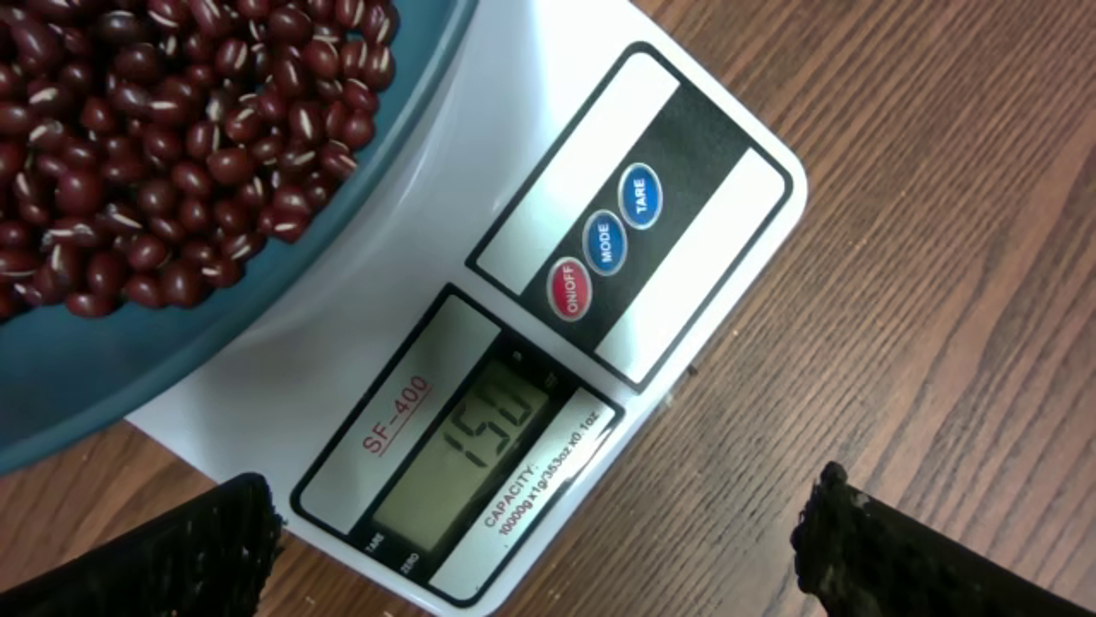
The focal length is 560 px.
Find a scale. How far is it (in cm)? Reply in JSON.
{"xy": [435, 393], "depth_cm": 13.6}
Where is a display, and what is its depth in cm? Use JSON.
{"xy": [466, 451], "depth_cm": 14.0}
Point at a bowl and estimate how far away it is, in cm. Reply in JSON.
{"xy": [86, 367], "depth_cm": 8.8}
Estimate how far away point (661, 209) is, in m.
0.138
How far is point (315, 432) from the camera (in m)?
0.134
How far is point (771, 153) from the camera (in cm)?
14.1
